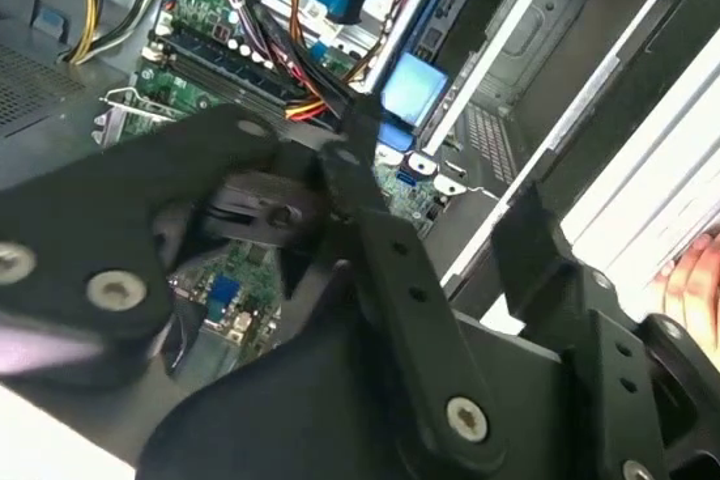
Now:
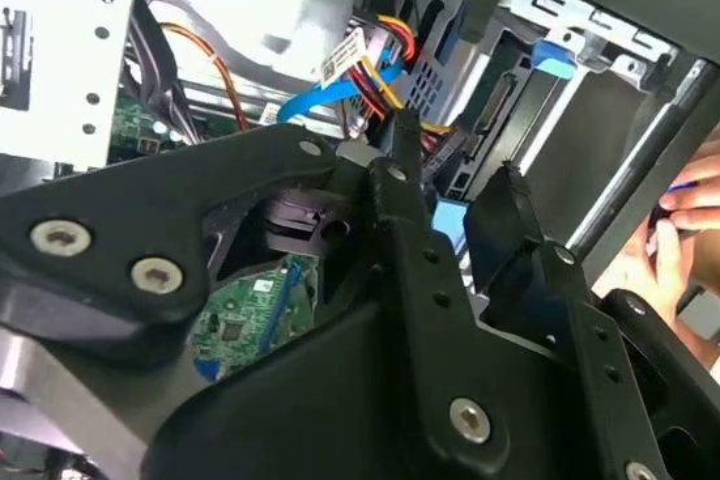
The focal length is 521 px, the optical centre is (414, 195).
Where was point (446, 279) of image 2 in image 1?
on the gripper
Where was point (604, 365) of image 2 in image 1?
on the gripper
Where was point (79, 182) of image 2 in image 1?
on the gripper
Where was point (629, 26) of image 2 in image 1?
out of view
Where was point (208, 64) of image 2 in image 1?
out of view
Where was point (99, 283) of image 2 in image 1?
on the gripper
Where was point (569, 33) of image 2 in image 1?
out of view
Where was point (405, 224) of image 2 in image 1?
on the gripper
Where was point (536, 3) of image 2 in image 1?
out of view
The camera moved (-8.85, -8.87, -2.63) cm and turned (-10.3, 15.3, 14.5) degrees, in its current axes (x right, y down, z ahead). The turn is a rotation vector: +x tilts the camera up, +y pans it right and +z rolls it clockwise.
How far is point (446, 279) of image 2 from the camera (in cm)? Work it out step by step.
Match in image 1: it moves with the camera, so can't triangulate
Depth ≈ 8.7 cm
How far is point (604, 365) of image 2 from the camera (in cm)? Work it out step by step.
Match in image 1: it moves with the camera, so can't triangulate
Depth ≈ 8.5 cm
